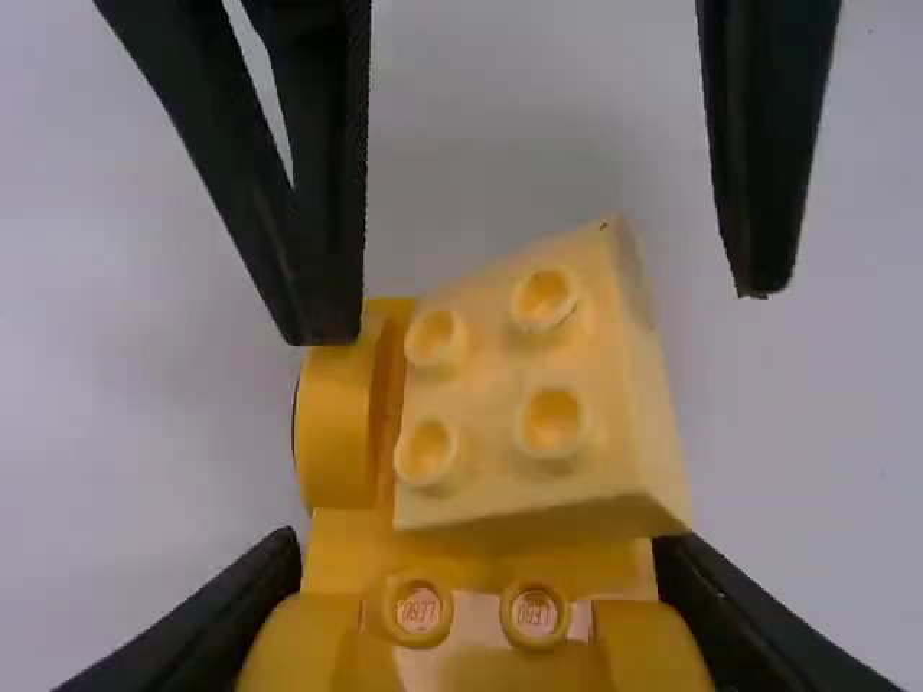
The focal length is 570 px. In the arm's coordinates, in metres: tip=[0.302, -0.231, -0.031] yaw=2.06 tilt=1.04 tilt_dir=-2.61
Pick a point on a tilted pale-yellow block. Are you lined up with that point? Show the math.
Tilted pale-yellow block: at (491, 381)
Going straight down, the gripper lands at: (476, 555)
Offset right in the picture: about 0.005 m
Offset up in the picture: about 0.012 m
Picture right, in the arm's axes = (cos(yaw), sin(yaw)) = (cos(2.06), sin(2.06)) = (-0.470, 0.883)
Picture up, in the arm's axes = (-sin(yaw), cos(yaw)) = (-0.883, -0.470)
Move = offset right * picture right + offset up * picture up = 0.005 * (-0.470, 0.883) + 0.012 * (-0.883, -0.470) = (-0.013, -0.001) m
Goal = tip + move = (0.302, -0.231) + (-0.013, -0.001) = (0.289, -0.232) m
Distance to move = sqrt((-0.013)^2 + (-0.001)^2) = 0.013 m
Lined up (within 0.02 m)? 0.013 < 0.02, so yes
